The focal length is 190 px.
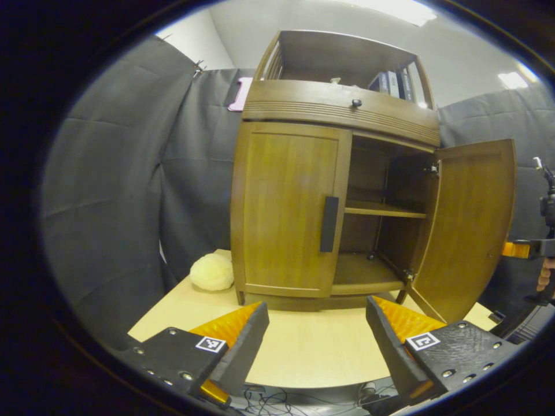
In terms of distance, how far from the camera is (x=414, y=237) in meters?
0.51

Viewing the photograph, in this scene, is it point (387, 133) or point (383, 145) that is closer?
point (387, 133)

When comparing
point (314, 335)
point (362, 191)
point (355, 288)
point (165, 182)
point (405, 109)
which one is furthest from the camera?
point (165, 182)

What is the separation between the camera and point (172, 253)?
99.1cm

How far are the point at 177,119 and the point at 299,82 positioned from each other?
0.86 meters

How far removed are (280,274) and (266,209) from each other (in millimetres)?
226

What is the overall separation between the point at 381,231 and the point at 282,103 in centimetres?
77.7

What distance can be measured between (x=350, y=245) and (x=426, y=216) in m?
0.48

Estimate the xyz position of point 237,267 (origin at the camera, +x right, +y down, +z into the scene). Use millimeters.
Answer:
(-129, 203, 528)

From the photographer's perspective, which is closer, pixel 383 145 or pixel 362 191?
pixel 383 145

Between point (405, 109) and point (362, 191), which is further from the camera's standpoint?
point (362, 191)

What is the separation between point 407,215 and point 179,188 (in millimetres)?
1093

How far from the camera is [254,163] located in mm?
459

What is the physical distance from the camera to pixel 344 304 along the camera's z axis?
23.61 inches

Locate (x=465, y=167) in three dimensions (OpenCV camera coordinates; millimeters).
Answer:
(453, -123, 262)

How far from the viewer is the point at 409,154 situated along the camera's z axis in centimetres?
51.7

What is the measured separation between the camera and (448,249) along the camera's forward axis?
320mm

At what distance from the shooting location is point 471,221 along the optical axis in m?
0.25

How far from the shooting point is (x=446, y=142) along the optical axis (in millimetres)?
871

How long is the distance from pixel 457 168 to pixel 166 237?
4.493 feet

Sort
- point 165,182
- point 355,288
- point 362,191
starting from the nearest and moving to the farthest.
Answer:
1. point 355,288
2. point 362,191
3. point 165,182

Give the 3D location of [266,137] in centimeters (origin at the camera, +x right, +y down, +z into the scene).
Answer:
(-3.6, -20.4, 44.4)

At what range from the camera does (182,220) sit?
98.3 centimetres
